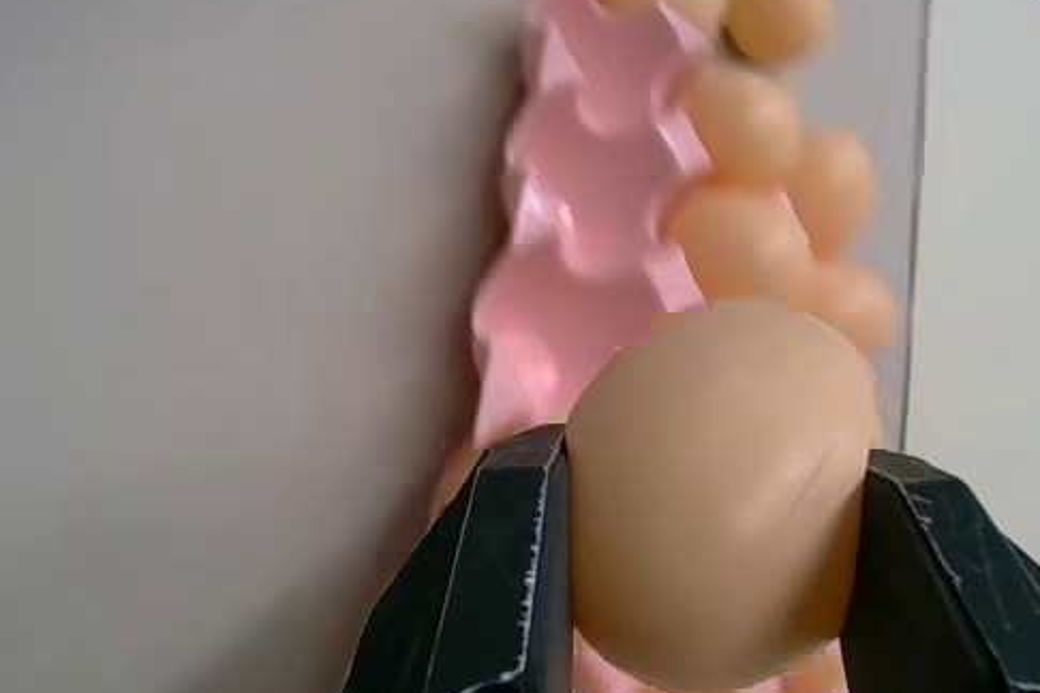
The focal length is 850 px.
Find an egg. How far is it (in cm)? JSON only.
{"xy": [720, 437], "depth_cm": 8.5}
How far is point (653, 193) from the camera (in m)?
0.222
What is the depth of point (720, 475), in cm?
8.3
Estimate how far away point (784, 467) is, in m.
0.083
